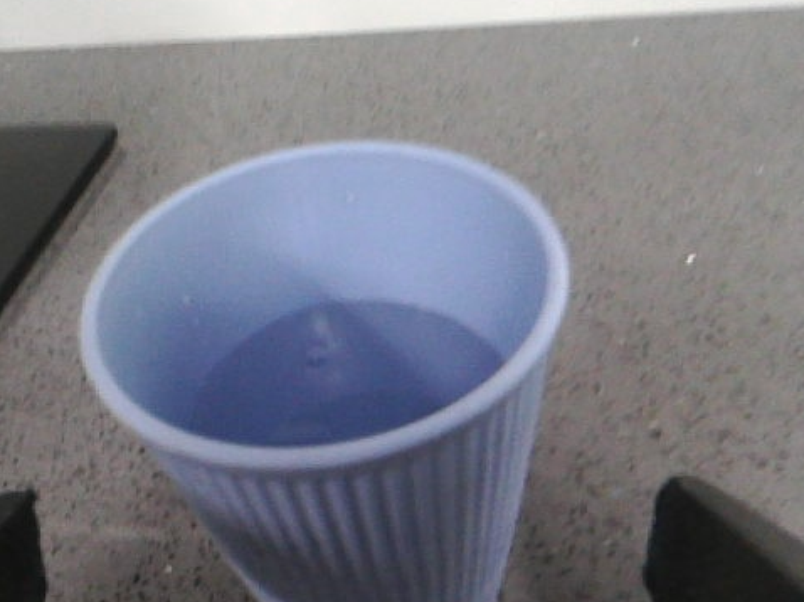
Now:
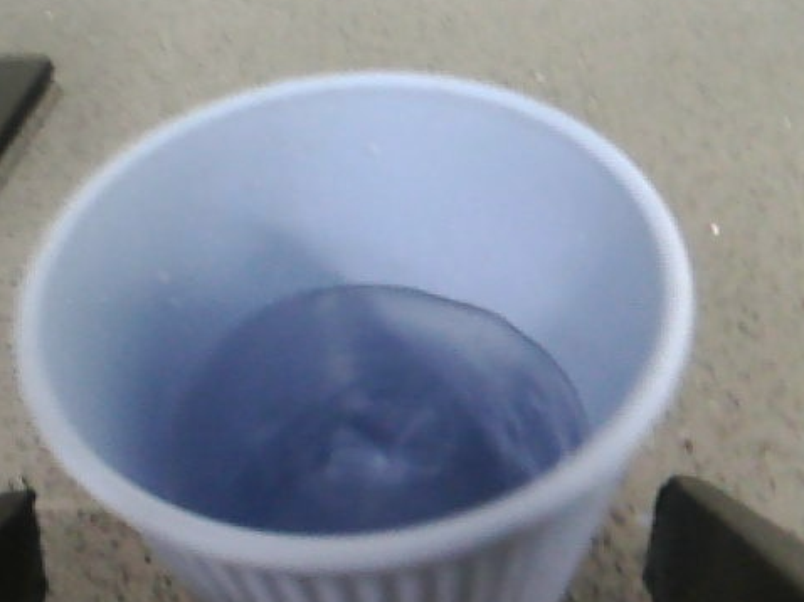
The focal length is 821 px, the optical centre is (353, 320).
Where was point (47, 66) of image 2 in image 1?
[113, 133]
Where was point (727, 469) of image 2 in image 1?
[690, 454]
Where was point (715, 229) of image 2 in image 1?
[689, 259]
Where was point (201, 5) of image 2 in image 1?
[244, 80]
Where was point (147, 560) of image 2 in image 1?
[193, 527]
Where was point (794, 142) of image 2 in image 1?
[765, 185]
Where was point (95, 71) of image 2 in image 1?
[152, 136]
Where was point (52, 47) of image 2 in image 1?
[117, 117]
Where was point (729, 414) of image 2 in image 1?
[694, 410]
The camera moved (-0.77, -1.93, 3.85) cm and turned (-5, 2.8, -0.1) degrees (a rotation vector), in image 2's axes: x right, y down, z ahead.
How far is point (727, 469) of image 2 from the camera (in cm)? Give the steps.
Same point in image 1: (690, 454)
Lens distortion: small
Without the rotation = (690, 454) rotated by (5, -2.8, 0.1) degrees = (641, 380)
Parallax in y = 380 − 469 = -89 px
Pixels from centre = 380 − 320 = 60 px
Depth = (focal length × move down − pixels from centre × move ahead) ÷ parallax = (821 × (-1.93) − 60 × 3.85) ÷ (-89) = (-1584.53 − 231) ÷ (-89) = -1815.53 ÷ (-89) = 20.4 cm
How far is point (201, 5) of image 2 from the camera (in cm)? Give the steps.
Same point in image 1: (244, 80)
Lens distortion: small
Without the rotation = (244, 80) rotated by (5, -2.8, 0.1) degrees = (199, -3)
Parallax in y = -3 − 5 = -8 px, too small to triangulate
Depth ≈ 40.4 cm
